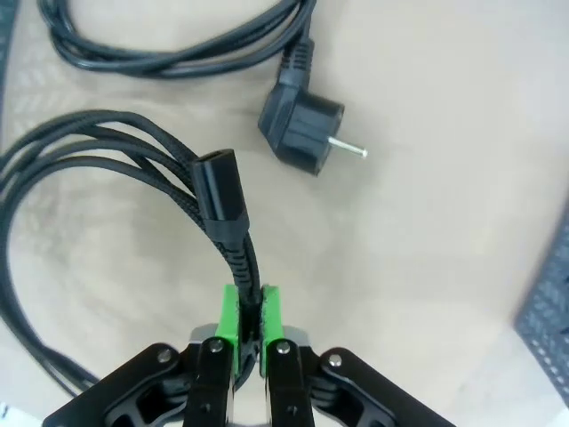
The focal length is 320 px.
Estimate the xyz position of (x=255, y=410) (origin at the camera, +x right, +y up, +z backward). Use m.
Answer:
(-0.026, -0.168, -0.253)

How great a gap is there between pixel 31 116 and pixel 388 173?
0.226 meters

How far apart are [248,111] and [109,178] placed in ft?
0.298

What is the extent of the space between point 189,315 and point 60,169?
0.127 metres

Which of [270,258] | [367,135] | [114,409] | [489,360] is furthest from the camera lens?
[489,360]

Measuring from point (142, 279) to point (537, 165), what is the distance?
0.290 meters

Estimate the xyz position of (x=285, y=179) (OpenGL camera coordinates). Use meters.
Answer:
(0.001, 0.023, -0.178)

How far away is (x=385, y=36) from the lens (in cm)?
15.0

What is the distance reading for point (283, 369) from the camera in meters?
0.092

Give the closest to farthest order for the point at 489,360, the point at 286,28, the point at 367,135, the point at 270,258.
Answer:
the point at 286,28 < the point at 367,135 < the point at 270,258 < the point at 489,360

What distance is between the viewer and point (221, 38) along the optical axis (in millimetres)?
132

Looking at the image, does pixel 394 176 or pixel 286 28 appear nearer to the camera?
pixel 286 28

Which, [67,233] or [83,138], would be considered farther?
[67,233]

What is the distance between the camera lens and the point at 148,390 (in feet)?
0.269

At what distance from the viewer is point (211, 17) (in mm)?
143

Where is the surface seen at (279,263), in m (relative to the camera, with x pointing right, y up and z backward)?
(-0.003, -0.026, -0.198)

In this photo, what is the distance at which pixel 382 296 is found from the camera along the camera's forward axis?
0.212 m

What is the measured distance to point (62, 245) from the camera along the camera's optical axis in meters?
0.186

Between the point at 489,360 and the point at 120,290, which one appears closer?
the point at 120,290

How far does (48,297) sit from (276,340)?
206 millimetres

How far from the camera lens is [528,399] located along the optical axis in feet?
0.989

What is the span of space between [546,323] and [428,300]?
119 mm

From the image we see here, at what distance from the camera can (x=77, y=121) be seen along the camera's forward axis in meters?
0.138
